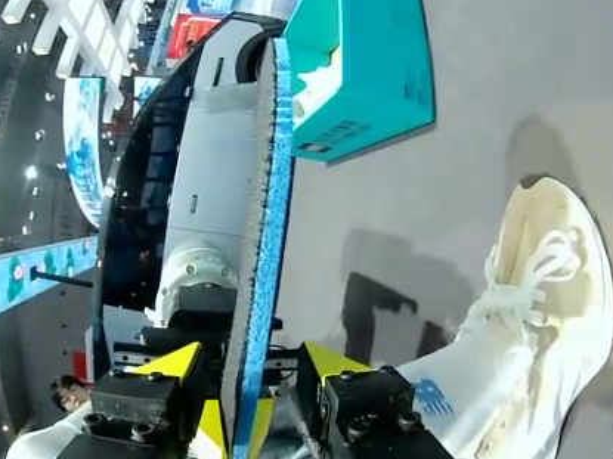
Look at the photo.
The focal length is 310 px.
What depth does the camera see point (104,244) at (centimeters)? Leave out the unit.
225
For the log: distance between point (127,59) and point (102,154) (centimeters)? Leave out the unit.
249
How far back from the lens is point (87,56) (centimeters)? Leave out the unit.
523
Is point (104,291) at less than 140 centimeters from the camera? Reply YES or NO.
NO.
